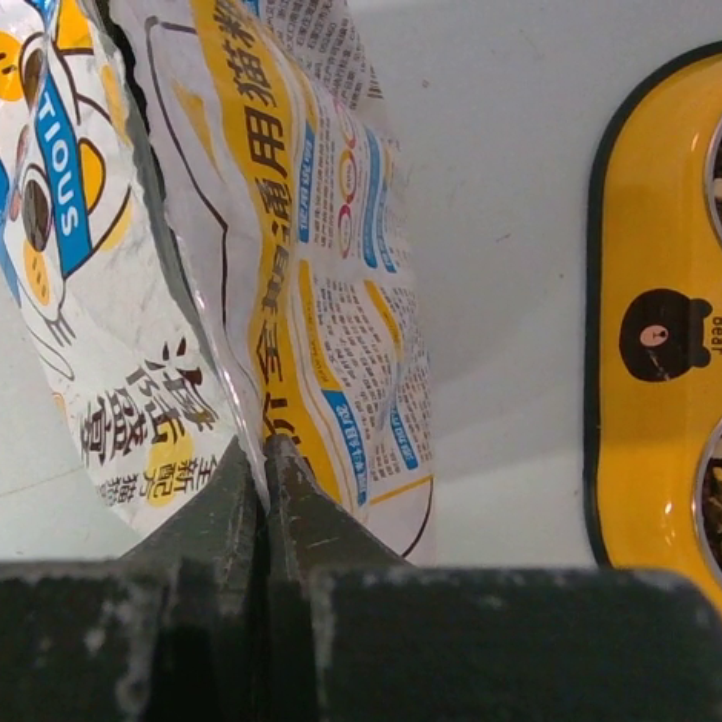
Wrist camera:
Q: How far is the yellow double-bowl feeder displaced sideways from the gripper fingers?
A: 235 mm to the right
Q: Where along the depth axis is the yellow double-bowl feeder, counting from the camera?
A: 348 mm
